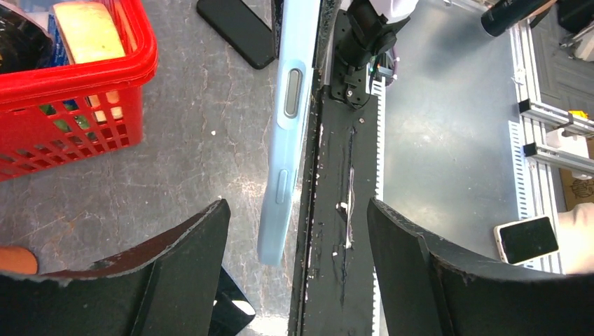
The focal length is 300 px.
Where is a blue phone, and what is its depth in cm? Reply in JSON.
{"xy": [293, 50], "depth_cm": 10.7}
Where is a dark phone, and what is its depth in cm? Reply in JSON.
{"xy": [234, 31], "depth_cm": 50.5}
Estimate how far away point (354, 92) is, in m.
0.557
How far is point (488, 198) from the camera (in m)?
0.620
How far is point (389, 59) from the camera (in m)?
0.611
